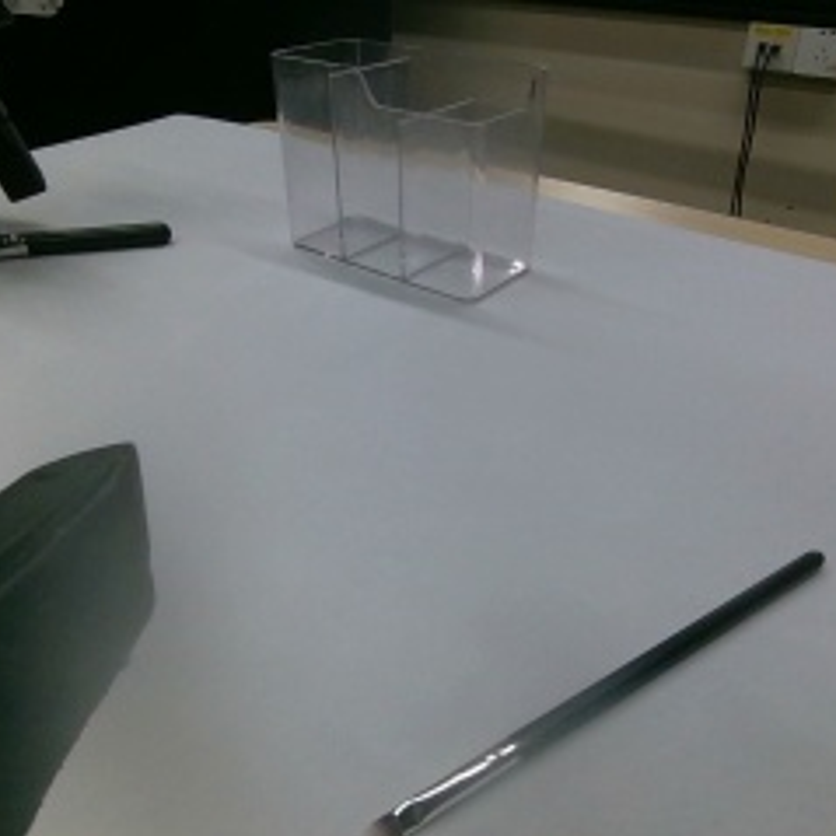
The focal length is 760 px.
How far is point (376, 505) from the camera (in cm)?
24.7
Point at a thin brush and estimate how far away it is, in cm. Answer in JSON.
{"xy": [512, 746], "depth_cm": 17.5}
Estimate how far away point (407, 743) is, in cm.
17.7
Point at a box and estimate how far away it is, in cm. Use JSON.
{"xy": [407, 120], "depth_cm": 33.8}
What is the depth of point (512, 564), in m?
0.225
